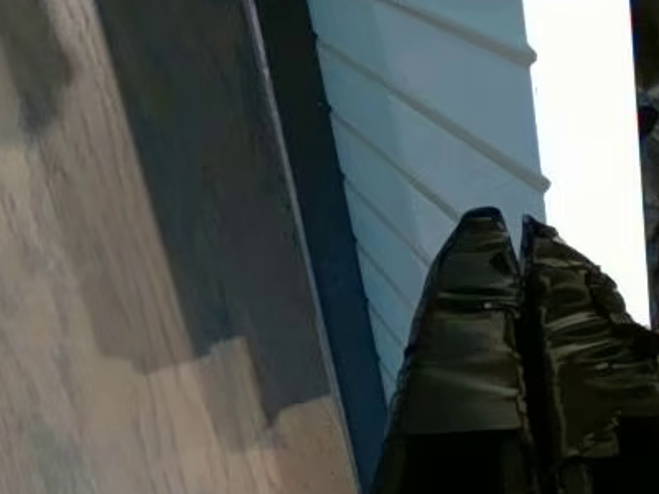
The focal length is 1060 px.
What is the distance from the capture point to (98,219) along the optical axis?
23.68 inches

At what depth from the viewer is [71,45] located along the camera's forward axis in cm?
57.3

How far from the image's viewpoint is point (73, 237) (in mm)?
601

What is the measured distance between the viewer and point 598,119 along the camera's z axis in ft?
0.582

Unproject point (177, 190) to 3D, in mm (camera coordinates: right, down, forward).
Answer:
(-85, -30, 609)

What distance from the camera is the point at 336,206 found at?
1.067 feet

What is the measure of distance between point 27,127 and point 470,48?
0.430m

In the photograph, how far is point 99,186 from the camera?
23.48 inches

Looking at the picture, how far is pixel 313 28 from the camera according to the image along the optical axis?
0.305m

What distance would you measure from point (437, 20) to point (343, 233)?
13.1 cm

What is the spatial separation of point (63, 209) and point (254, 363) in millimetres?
144

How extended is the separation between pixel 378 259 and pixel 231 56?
30.9 cm

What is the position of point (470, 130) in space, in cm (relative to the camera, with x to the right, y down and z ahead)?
(2.7, -2.2, 20.3)

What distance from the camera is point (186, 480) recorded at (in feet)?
2.171

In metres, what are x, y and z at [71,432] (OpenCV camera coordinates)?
(-0.151, 0.110, 0.630)

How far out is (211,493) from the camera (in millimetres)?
670
